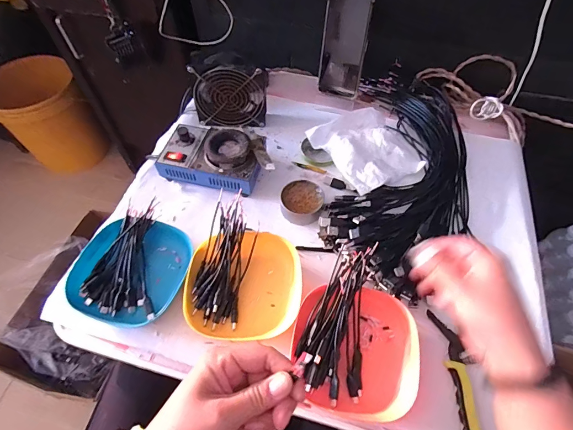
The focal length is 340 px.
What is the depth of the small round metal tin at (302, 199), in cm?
51.4
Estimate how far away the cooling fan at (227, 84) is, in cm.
58.0
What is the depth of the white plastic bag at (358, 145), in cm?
57.1
